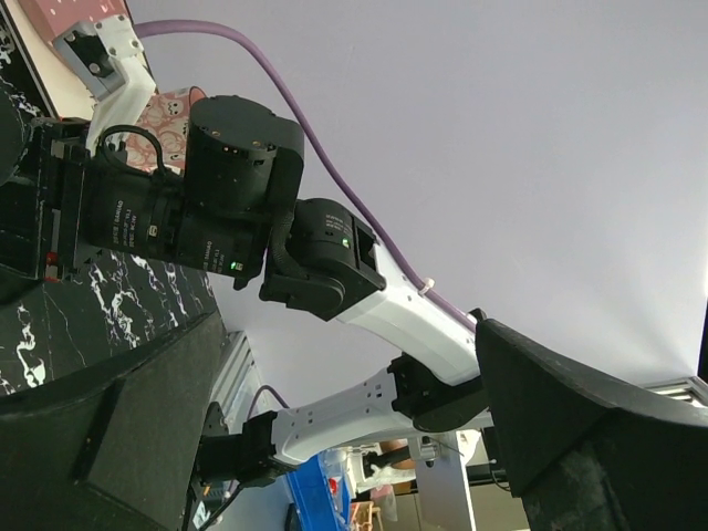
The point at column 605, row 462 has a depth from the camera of 74 mm.
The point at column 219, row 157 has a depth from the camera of 239 mm.
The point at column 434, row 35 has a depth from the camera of 696 mm.
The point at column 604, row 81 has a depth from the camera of 707 mm.
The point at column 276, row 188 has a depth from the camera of 265 mm.
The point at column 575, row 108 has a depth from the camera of 725 mm.
